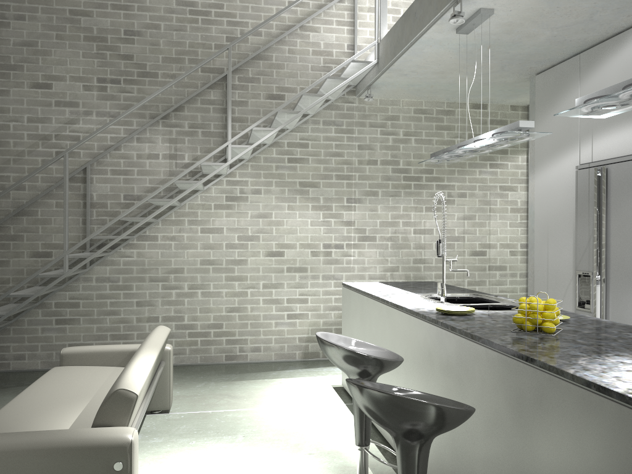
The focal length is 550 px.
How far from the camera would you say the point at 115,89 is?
5.80 metres

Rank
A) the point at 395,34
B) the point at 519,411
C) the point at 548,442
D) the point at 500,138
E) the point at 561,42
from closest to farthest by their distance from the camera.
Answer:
the point at 548,442 → the point at 519,411 → the point at 500,138 → the point at 561,42 → the point at 395,34

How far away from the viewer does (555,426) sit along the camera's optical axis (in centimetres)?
187

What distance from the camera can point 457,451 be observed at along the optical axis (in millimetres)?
2642

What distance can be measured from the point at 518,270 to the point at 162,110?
4.52 meters

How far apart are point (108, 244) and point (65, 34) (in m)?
2.44

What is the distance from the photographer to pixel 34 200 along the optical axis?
560cm

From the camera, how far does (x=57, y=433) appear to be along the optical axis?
2.42m

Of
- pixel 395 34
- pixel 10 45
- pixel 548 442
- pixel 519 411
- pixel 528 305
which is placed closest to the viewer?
pixel 548 442

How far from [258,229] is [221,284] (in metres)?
0.73

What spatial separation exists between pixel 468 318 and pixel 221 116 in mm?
3975

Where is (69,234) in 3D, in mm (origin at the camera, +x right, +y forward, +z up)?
(-2580, 5727, 29)

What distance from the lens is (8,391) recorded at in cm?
494

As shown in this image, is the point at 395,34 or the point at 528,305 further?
the point at 395,34

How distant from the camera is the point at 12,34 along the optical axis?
18.4 feet

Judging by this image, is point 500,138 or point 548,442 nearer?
point 548,442

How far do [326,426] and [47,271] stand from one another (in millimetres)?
3463

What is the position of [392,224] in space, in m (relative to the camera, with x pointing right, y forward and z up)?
(0.88, 6.34, 0.15)

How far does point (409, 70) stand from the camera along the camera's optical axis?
17.2ft

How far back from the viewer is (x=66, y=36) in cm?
571

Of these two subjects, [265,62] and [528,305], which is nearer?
[528,305]

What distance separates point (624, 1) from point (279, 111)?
290 centimetres

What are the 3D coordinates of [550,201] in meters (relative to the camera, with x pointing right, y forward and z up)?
(2.18, 5.09, 0.33)
